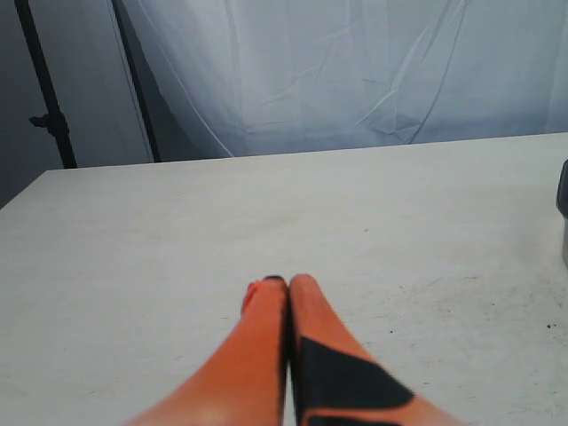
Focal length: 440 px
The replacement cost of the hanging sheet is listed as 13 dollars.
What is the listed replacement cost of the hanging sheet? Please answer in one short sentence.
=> The listed replacement cost is 13 dollars.
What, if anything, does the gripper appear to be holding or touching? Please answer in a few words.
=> Unclear; possibly a small red item
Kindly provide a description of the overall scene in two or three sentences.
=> The scene shows a mostly empty, pale tabletop with small marks and scuffs, and an orange and black gripper extends into view from the bottom. Behind the table hangs a pale, wrinkled sheet, with a dark stand pole at the left. A partly visible object with a dark upper part stands at the right edge.
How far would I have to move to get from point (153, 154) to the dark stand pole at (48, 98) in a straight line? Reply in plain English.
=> Going straight from point (153, 154) to the dark stand pole at (48, 98) covers 38.9cm.
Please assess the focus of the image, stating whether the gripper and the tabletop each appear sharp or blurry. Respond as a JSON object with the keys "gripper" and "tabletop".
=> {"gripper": "blurry", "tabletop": "sharp"}
